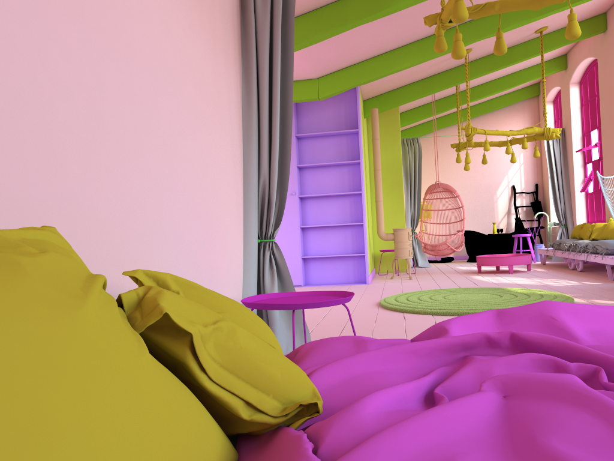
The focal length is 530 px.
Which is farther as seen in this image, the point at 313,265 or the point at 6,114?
the point at 313,265

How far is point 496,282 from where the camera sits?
740cm

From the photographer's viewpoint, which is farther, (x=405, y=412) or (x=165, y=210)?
(x=165, y=210)

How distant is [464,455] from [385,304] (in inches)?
178

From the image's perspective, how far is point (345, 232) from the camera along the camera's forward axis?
8298 millimetres

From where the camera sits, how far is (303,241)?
8.41 metres

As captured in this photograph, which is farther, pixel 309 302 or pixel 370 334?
pixel 370 334

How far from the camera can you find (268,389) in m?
1.19

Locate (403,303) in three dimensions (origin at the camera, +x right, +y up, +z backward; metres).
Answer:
(0.97, -0.67, -5.35)

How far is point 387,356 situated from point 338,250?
22.5 ft

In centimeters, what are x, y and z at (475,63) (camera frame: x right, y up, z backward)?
(283, 290, -890)

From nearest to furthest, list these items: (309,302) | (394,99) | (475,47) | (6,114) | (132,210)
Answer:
(6,114), (132,210), (309,302), (475,47), (394,99)

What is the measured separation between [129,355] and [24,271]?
21 centimetres

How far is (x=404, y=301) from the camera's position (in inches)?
216

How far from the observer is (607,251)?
23.3 ft

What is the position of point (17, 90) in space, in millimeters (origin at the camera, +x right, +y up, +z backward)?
(-776, 392, -1427)

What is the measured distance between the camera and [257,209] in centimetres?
354

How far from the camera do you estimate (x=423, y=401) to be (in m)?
1.28

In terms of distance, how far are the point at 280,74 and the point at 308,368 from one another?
260 centimetres

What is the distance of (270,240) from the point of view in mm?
3566

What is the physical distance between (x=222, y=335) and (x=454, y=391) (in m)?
0.58

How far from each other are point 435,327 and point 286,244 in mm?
6484

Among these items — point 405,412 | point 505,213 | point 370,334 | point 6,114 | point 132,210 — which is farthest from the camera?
point 505,213
